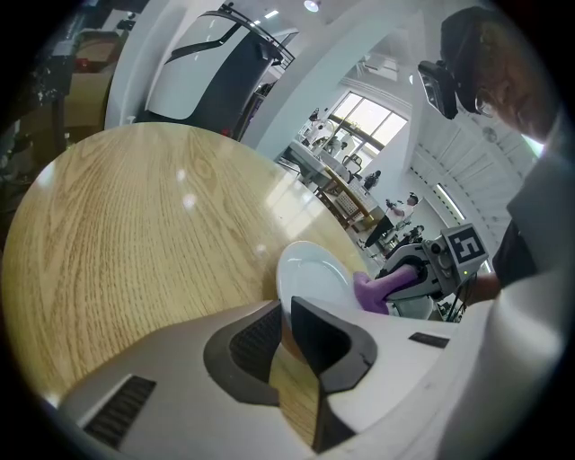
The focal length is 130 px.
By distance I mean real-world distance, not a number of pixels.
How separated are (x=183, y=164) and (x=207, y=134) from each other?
249 millimetres

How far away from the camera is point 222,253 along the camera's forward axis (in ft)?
0.490

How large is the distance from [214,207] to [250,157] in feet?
0.990

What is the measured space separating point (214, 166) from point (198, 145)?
98 mm

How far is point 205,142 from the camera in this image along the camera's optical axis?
0.974 ft

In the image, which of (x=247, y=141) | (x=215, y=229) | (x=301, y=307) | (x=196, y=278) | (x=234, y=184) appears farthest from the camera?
(x=247, y=141)

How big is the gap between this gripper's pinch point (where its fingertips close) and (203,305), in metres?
0.091

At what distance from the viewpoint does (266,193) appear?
30.0cm

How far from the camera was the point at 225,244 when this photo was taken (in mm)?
159

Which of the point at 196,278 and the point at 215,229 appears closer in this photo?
the point at 196,278

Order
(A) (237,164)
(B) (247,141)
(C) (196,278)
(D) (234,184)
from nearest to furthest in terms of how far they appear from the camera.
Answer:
1. (C) (196,278)
2. (D) (234,184)
3. (A) (237,164)
4. (B) (247,141)

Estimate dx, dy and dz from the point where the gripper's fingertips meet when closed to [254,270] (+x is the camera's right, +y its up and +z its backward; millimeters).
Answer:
(-50, 4, -51)

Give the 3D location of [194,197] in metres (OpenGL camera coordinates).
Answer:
(-0.139, 0.050, -0.173)

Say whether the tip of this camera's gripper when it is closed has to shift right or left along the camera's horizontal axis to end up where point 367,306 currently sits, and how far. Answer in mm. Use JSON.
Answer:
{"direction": "right", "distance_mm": 123}

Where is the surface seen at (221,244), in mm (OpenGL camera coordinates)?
(-83, -17, -156)

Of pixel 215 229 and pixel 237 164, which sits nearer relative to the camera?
pixel 215 229

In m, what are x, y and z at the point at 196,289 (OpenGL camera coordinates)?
(-0.088, -0.056, -0.109)

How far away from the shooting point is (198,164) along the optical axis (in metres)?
0.223

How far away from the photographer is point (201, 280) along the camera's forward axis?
117 mm

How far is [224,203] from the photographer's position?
0.203 m

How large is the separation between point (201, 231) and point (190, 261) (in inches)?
1.72

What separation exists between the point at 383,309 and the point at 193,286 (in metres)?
0.266

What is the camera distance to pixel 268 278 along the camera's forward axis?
16.4 cm

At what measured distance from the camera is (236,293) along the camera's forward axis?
13.8cm

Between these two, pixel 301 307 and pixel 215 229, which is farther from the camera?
pixel 215 229

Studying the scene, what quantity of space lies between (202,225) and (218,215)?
0.031 m

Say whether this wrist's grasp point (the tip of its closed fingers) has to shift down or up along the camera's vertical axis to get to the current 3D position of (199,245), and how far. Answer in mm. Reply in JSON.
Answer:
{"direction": "up", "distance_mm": 36}
